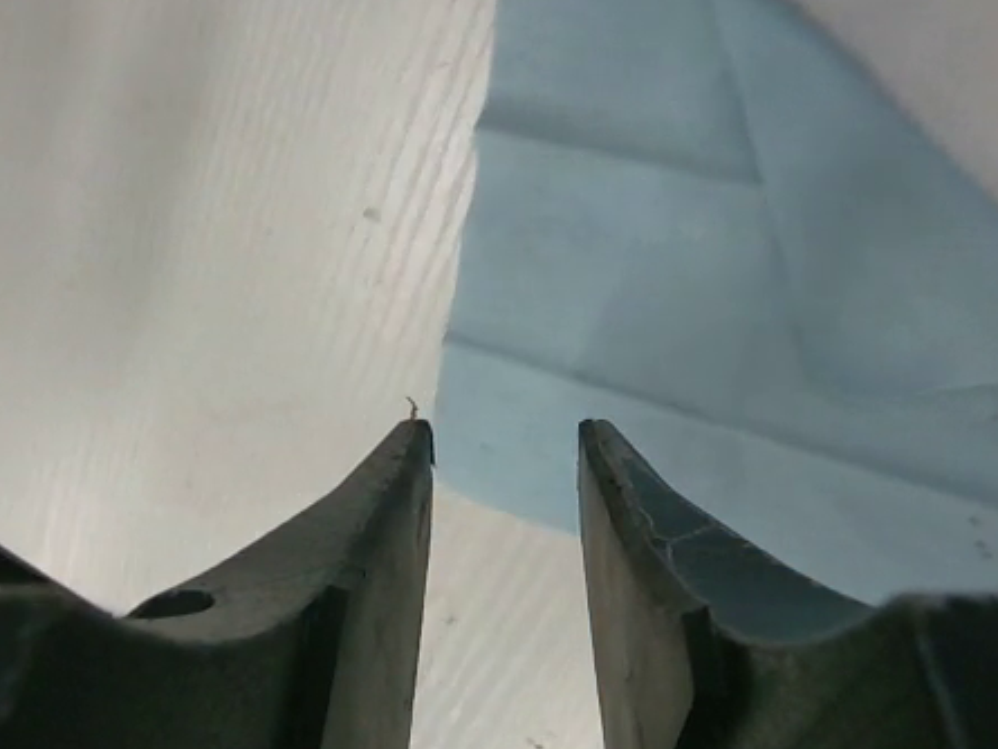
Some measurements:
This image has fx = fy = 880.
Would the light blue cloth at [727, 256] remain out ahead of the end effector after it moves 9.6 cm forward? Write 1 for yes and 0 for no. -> 0
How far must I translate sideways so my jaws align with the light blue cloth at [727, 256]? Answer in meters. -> 0.045 m to the right
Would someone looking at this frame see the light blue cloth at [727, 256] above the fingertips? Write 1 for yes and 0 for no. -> 1
